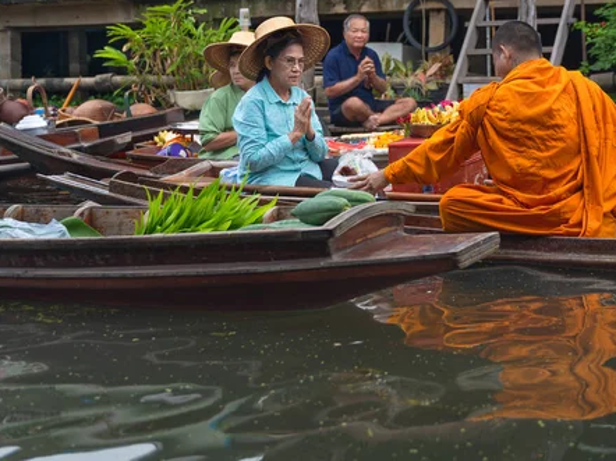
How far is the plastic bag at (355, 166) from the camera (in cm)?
760.9
